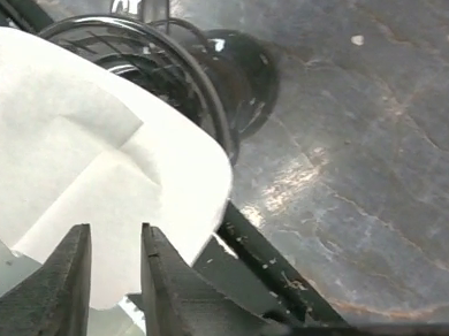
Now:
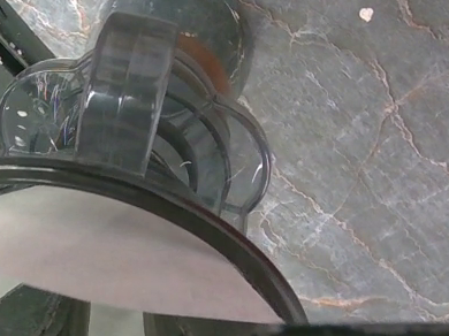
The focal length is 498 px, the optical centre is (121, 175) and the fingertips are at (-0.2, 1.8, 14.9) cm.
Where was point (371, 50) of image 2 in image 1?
[368, 66]
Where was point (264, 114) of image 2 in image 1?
[297, 130]
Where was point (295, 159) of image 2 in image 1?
[331, 166]
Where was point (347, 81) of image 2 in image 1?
[357, 93]
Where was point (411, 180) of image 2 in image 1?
[439, 174]
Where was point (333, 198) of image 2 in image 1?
[373, 199]
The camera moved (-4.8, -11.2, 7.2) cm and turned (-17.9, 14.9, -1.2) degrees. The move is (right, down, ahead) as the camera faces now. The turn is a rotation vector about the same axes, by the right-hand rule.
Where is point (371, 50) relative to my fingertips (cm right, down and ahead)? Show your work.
Match in image 1: (368, 66)
Lens distortion: small
Without the rotation = (368, 66) rotated by (17.9, -14.9, 1.2) degrees = (244, -92)
Shift in y = -92 − 50 = -142 px
Pixels from centre = -92 − 175 = -267 px
Depth = (focal length × move down − pixels from centre × move ahead) / shift = (498 × (-11.2) − (-267) × 7.2) / (-142) = (-5577.6 − (-1922.4)) / (-142) = -3655.2 / (-142) = 25.7 cm
Right of the camera ≈ 13.0 cm
Down from the camera ≈ -6.6 cm
Offset = (right, down, depth) − fingertips = (13.0, -6.6, 25.7) − (-0.2, 1.8, 14.9) = (13.2, -8.4, 10.8) cm
Between the fingers? no
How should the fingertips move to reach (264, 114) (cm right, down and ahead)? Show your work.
Match in image 1: (297, 130)
Lens distortion: small
Without the rotation = (297, 130) rotated by (17.9, -14.9, 1.2) degrees = (170, -28)
Shift in y = -28 − 114 = -142 px
Pixels from centre = -28 − 175 = -203 px
Depth = (focal length × move down − pixels from centre × move ahead) / shift = (498 × (-11.2) − (-203) × 7.2) / (-142) = (-5577.6 − (-1461.6)) / (-142) = -4116 / (-142) = 29.0 cm
Right of the camera = (x − centre x) × depth / focal length = (264 − 121) × 29.0 / 498 = 8.3 cm
Down from the camera = (y − centre y) × depth / focal length = (114 − 175) × 29.0 / 498 = -3.6 cm
Offset = (right, down, depth) − fingertips = (8.3, -3.6, 29.0) − (-0.2, 1.8, 14.9) = (8.5, -5.4, 14.1) cm
Between the fingers? no
